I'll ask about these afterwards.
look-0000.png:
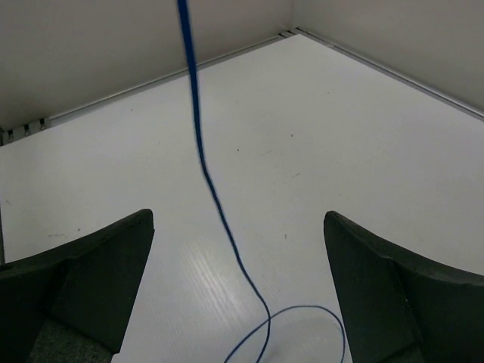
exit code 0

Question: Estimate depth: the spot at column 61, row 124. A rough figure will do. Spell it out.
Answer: Twenty-two inches.

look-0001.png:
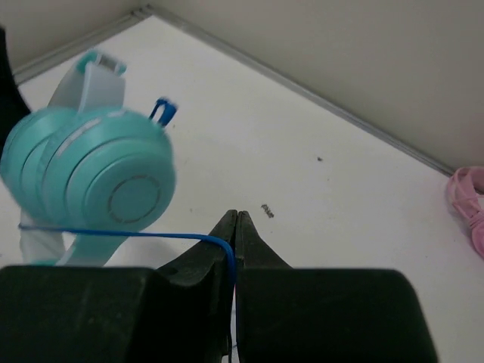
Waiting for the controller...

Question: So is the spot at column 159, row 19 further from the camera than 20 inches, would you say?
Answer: Yes.

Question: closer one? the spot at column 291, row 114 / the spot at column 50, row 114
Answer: The spot at column 50, row 114.

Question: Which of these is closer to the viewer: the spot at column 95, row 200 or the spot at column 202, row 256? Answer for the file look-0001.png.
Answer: The spot at column 202, row 256.

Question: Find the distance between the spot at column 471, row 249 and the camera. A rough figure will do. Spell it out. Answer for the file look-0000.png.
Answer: Thirteen inches.

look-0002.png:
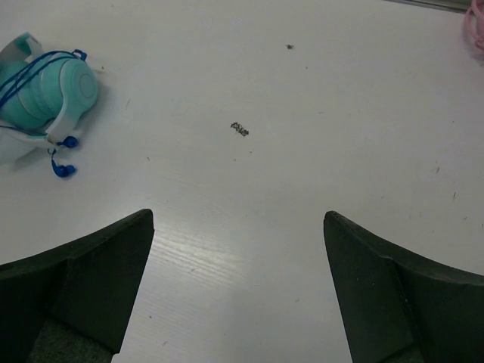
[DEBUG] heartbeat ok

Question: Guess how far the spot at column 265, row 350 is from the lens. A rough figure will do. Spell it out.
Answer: Twelve inches.

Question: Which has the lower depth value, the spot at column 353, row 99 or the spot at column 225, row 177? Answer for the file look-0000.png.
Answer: The spot at column 225, row 177.

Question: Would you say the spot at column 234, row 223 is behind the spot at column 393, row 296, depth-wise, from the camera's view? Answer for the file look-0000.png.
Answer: Yes.

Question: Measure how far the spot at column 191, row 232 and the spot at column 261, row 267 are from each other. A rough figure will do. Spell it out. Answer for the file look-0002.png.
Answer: Four inches.

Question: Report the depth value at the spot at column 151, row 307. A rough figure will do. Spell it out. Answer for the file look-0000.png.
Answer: Twelve inches.

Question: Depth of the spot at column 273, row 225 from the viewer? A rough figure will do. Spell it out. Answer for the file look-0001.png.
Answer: Twenty inches.

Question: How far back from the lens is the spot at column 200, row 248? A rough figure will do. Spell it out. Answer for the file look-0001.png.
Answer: Four inches.

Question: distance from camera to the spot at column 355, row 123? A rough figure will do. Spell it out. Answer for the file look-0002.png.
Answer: Sixteen inches.

